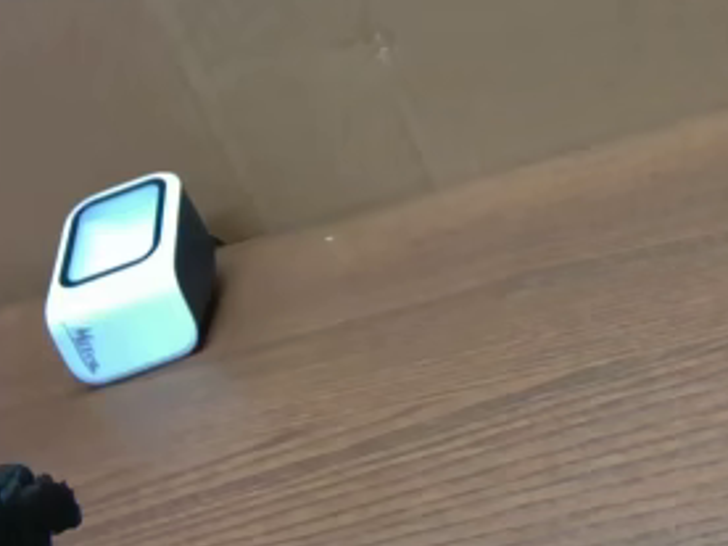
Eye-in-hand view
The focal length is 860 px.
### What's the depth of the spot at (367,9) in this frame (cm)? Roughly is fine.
I'd estimate 60 centimeters.

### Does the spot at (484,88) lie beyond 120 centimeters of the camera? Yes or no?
no

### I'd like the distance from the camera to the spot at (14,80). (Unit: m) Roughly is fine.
0.70 meters from the camera.

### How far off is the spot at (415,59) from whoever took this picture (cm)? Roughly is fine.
Maybe 61 centimeters.

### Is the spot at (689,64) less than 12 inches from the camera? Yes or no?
no

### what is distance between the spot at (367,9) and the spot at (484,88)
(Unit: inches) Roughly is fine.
The distance is about 4 inches.

